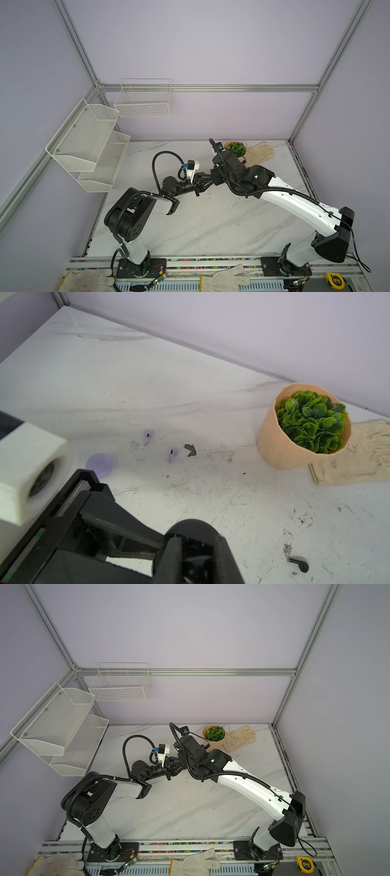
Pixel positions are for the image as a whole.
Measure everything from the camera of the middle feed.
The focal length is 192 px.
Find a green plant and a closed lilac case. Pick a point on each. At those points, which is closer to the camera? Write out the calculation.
Green plant: at (304, 429), depth ≈ 33.4 cm
Closed lilac case: at (100, 464), depth ≈ 37.4 cm
Depths: 33.4 < 37.4
Answer: green plant
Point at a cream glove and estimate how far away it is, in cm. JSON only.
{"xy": [366, 456], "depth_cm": 43.4}
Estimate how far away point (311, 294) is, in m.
0.375
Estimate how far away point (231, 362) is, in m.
0.551
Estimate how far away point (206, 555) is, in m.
0.094
